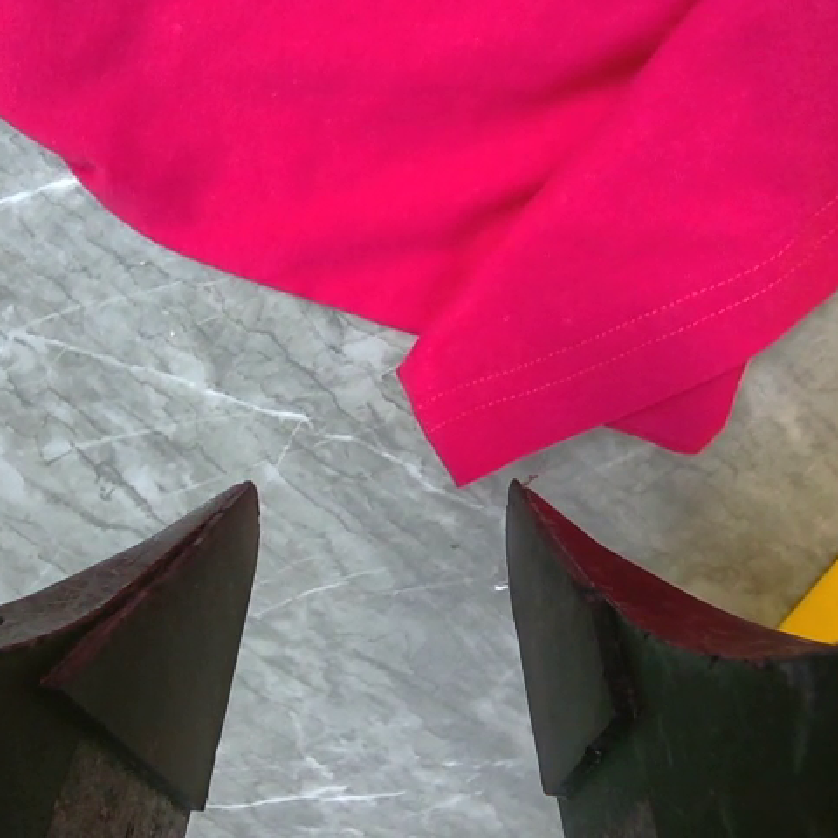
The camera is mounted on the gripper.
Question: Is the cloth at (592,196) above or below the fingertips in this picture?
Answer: above

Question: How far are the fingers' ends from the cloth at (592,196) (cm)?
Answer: 8.8 centimetres

